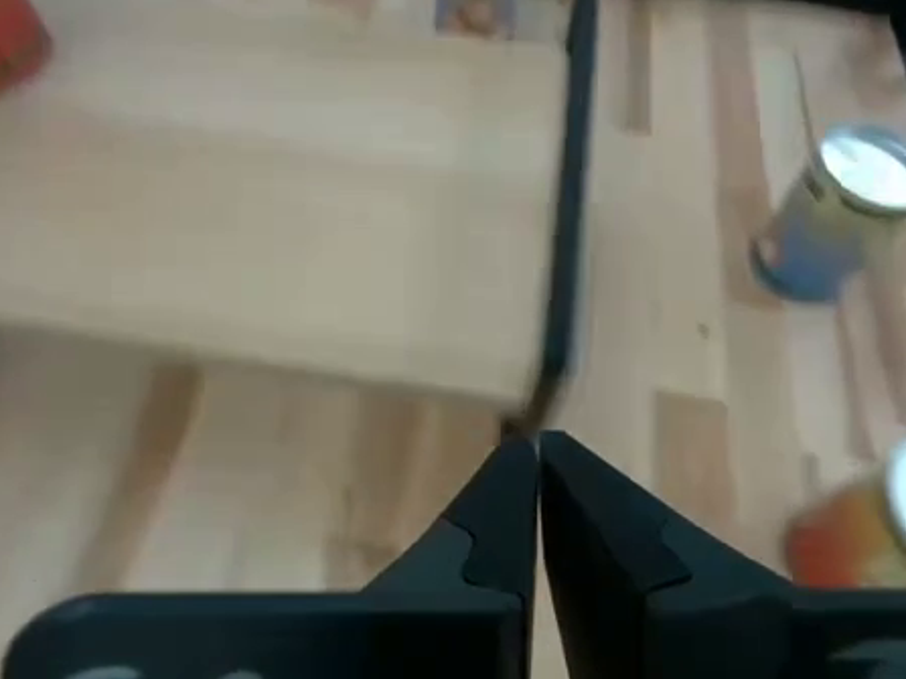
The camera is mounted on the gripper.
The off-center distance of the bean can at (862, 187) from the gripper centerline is 21.1cm right.
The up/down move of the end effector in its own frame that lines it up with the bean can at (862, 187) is 1.4cm up.
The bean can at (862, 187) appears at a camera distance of 37.2cm.
